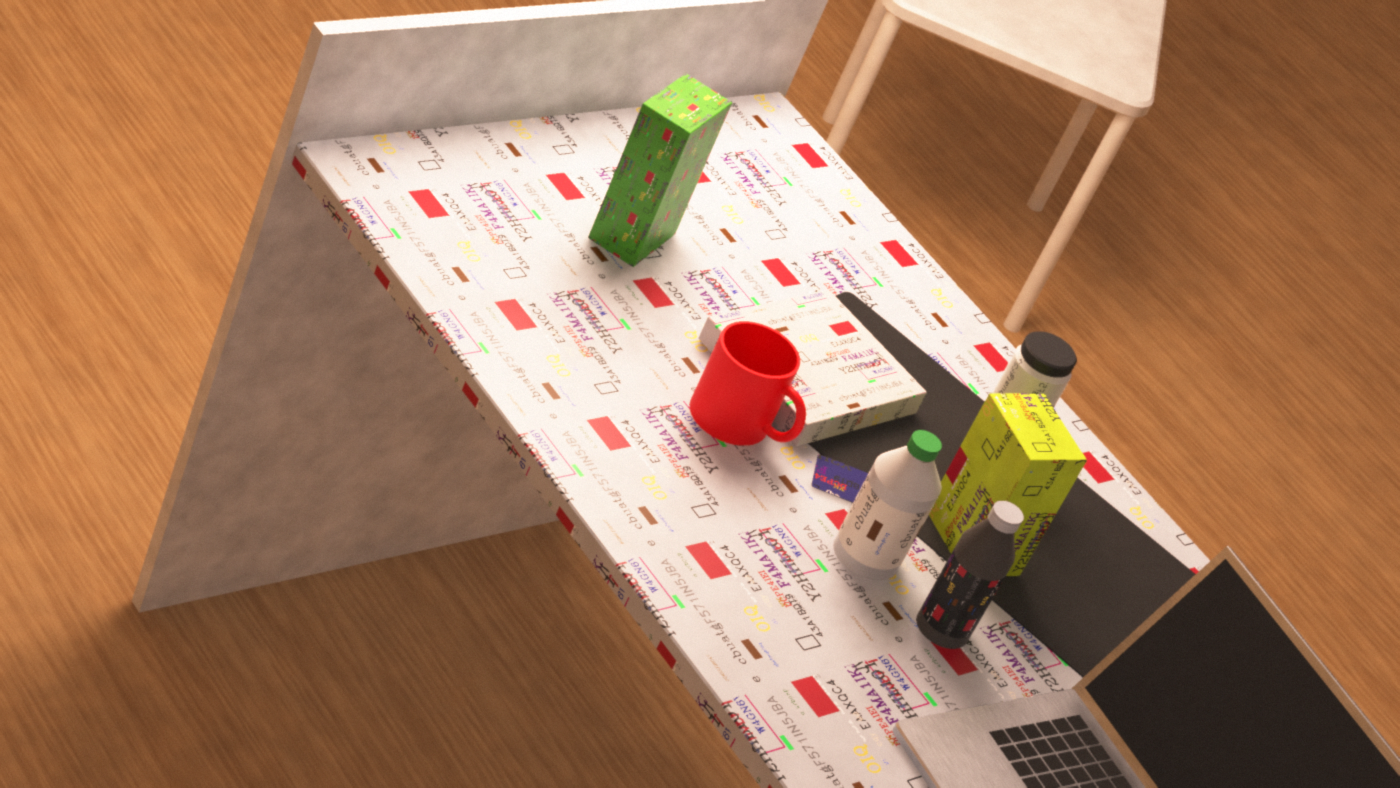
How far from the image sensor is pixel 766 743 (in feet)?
8.00

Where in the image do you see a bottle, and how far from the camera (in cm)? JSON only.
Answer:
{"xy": [970, 578], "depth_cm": 256.9}

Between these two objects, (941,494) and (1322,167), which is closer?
(941,494)

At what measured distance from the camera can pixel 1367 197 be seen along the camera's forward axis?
5.16 m

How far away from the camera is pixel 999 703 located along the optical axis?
2.57 metres

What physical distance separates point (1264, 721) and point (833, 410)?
1.804 feet

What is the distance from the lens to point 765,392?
2.70m

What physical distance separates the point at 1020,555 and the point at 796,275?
0.46 m

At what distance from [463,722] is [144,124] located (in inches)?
45.82

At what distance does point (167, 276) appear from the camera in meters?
3.77

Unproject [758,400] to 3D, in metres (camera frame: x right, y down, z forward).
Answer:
(0.057, 0.006, 2.710)

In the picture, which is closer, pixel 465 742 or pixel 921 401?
pixel 921 401

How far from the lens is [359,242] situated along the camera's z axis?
2806mm

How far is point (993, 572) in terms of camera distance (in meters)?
2.56

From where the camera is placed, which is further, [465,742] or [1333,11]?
[1333,11]

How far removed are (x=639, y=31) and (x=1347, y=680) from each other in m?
1.61

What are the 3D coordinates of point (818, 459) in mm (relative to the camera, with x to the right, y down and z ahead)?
(119, 66, 2769)

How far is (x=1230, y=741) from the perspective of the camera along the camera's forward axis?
251.5 cm
